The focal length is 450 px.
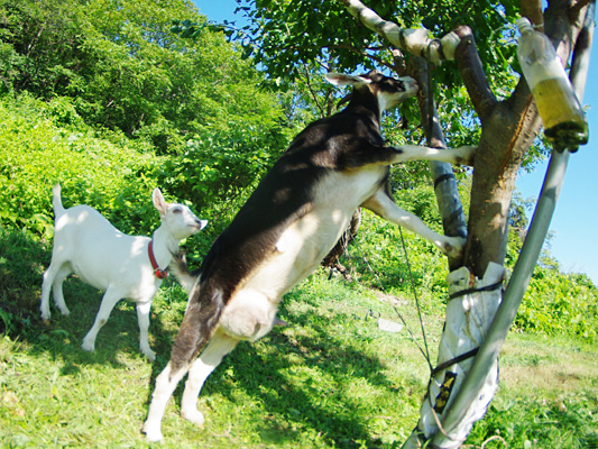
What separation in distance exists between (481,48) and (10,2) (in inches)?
939

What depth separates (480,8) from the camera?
3.84 m

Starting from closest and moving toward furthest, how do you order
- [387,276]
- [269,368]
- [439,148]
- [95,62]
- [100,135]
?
[439,148], [269,368], [387,276], [100,135], [95,62]

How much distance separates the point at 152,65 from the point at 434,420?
2365 centimetres

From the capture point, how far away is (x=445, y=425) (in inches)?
99.7

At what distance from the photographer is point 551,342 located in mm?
9201

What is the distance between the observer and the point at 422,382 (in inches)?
194

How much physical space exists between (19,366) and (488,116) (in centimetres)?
378

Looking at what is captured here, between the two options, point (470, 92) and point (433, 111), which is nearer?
point (470, 92)

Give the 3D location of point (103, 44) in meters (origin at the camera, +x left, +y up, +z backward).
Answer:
(9.33, 8.62, -21.79)

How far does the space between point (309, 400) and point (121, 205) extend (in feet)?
16.7

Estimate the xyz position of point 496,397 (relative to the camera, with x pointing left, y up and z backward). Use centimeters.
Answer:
(-192, -169, -436)

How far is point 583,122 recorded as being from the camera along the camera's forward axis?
6.36ft

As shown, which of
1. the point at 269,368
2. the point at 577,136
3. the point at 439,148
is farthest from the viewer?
the point at 269,368

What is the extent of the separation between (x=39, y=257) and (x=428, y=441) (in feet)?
17.6

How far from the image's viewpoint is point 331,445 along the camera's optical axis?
3.45 metres

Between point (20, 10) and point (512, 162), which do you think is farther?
point (20, 10)

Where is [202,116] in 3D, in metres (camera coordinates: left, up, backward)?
(5.10, 5.73, -24.01)

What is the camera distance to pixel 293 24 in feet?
18.7

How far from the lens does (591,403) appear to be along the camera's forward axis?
466 centimetres

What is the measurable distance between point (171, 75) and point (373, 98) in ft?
72.5

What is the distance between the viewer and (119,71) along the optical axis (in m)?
22.3

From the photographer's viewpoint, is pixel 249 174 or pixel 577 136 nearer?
pixel 577 136
